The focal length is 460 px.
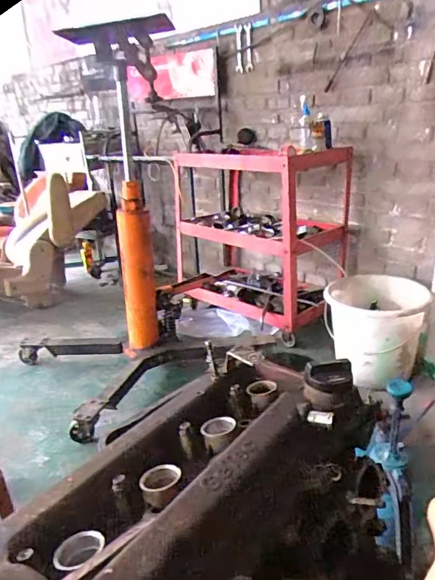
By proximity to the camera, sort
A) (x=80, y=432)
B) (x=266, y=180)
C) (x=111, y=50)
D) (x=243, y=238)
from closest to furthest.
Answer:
(x=80, y=432) → (x=111, y=50) → (x=243, y=238) → (x=266, y=180)

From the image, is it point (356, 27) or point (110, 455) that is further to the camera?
point (356, 27)

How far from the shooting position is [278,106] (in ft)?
8.909

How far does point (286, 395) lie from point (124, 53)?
4.850ft

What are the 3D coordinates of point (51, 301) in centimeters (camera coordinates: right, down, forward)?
(-91.8, 6.5, 253.0)

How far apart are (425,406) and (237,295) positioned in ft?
3.387

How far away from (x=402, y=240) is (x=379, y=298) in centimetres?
33.6

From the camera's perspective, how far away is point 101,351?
1919mm

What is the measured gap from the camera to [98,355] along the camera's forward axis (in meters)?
1.912

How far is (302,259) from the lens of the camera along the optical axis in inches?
96.78

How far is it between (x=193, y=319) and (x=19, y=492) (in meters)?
1.307

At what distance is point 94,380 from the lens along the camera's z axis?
1770 millimetres

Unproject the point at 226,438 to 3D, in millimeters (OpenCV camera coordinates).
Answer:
(9, 147, 452)

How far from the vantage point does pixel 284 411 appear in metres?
0.466

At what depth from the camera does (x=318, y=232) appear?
2127 millimetres

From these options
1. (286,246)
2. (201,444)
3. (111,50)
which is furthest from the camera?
(286,246)

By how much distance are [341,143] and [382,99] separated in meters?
0.253

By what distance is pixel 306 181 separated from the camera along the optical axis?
7.290 ft

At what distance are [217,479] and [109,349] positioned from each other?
160.3cm

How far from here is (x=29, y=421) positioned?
151.2cm

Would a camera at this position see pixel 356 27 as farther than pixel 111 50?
Yes

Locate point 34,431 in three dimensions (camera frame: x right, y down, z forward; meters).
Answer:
(-0.588, 0.452, 1.466)

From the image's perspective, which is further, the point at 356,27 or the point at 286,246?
the point at 356,27
